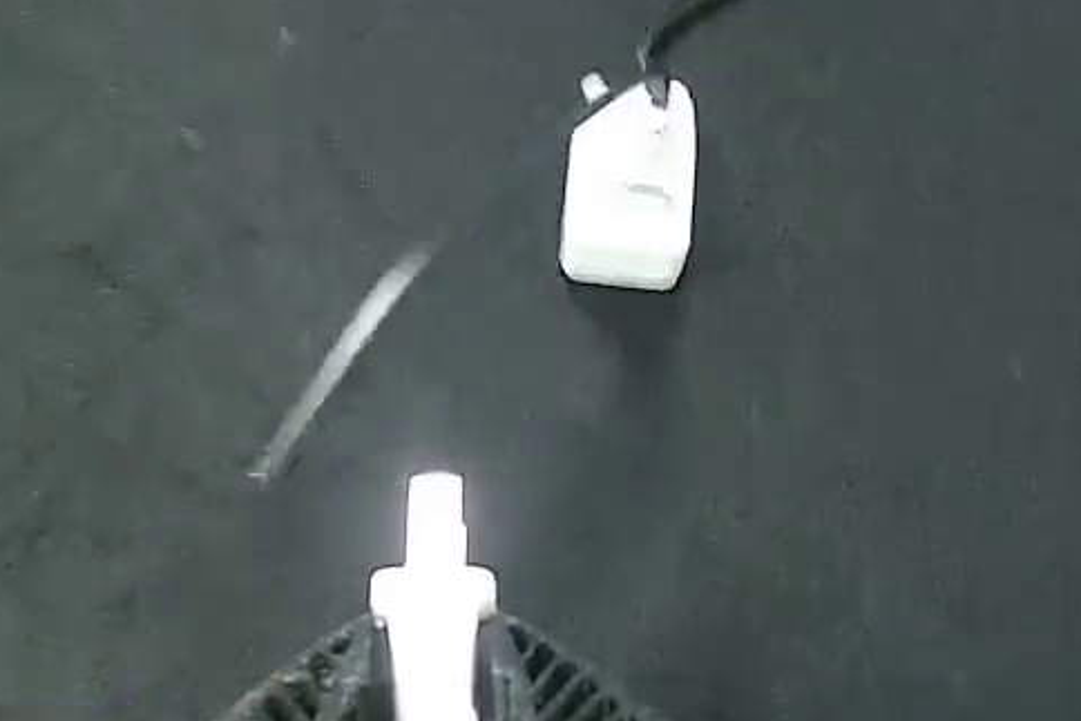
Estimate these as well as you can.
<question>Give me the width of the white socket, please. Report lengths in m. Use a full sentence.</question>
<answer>The width across the white socket works out to 0.030 metres.</answer>
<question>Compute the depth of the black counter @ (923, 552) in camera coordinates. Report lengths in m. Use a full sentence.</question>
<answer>In this image, the depth of the black counter is roughly 0.237 metres.</answer>
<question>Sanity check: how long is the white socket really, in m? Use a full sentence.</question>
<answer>The true length of the white socket, not its pixel size, is 0.048 metres.</answer>
